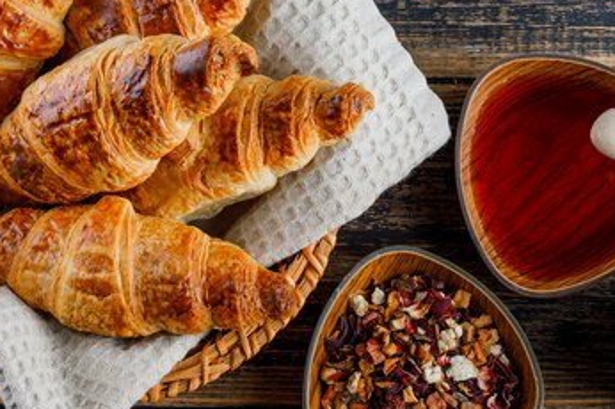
Could you estimate how far the small patterned bowl seen at (479, 304) is from the camera, in m? Use a full sentence. Answer: From where the picture was taken, the small patterned bowl seen at (479, 304) is about 0.657 m away.
What depth does the camera see the golden baked croissant seen at (123, 271) at, in m? Use a full sentence. Answer: The image puts the golden baked croissant seen at (123, 271) at a depth of 0.577 m.
please estimate depth for the dark ceramic bowl seen at (559, 178)
Answer in m. Use a full sentence. Answer: The estimated depth of the dark ceramic bowl seen at (559, 178) from the camera is 0.657 m.
Let me know the depth of the wicker basket seen at (217, 342). Answer in m. Use a full sentence. Answer: Seen from the camera, the wicker basket seen at (217, 342) lies at a depth of 0.599 m.
Please compute the straight-line distance between the wicker basket seen at (217, 342) and the dark ceramic bowl seen at (559, 178). Answer in m. Use a full sentence. Answer: The segment joining the wicker basket seen at (217, 342) and the dark ceramic bowl seen at (559, 178) has a length of 0.156 m.
